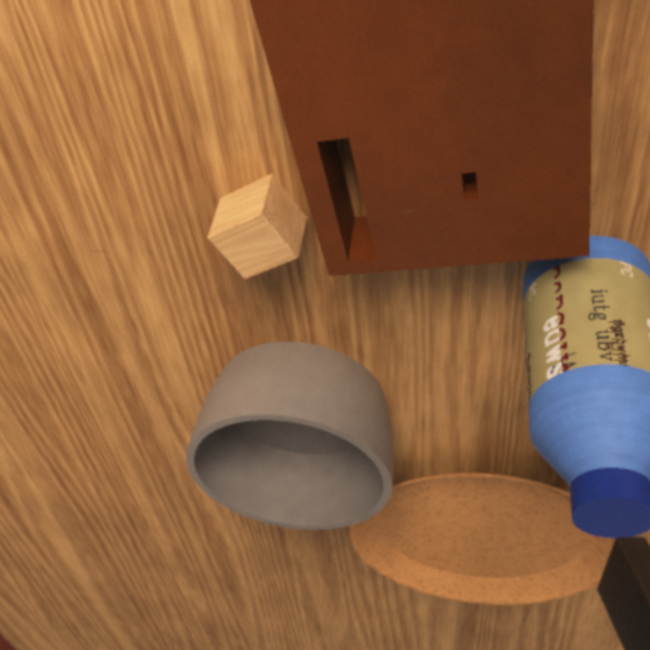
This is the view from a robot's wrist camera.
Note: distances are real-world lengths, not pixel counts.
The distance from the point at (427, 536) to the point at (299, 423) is 22.2 centimetres.
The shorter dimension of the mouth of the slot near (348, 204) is 1.3 centimetres.
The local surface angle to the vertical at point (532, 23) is 90°.
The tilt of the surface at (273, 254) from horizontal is 0°.
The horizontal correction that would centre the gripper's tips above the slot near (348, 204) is 9.9 centimetres.
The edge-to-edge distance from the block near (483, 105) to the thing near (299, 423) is 7.9 centimetres.
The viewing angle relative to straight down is 48°.
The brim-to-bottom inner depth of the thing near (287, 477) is 4.9 centimetres.
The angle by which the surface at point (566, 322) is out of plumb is 0°.
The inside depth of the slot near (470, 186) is 1.1 centimetres.
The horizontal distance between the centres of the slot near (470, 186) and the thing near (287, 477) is 20.7 centimetres.
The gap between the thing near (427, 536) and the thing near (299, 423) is 3.2 centimetres.
